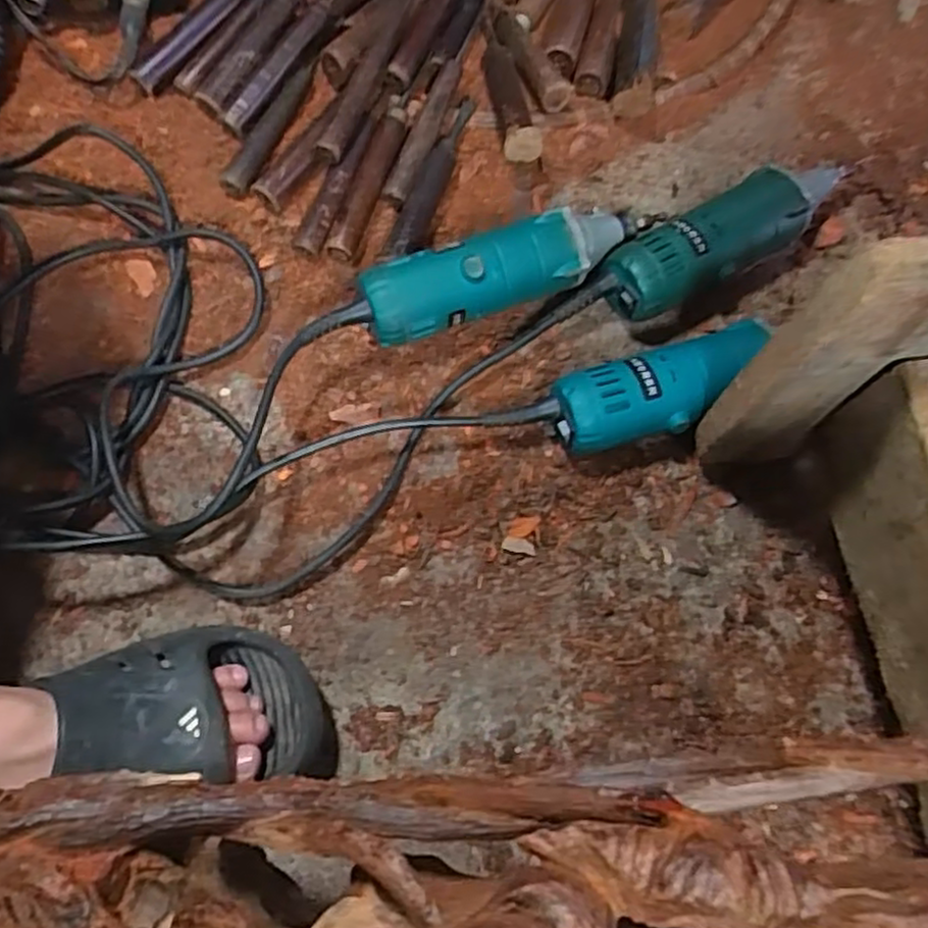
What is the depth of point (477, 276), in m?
0.459
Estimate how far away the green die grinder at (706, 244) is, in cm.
51.0
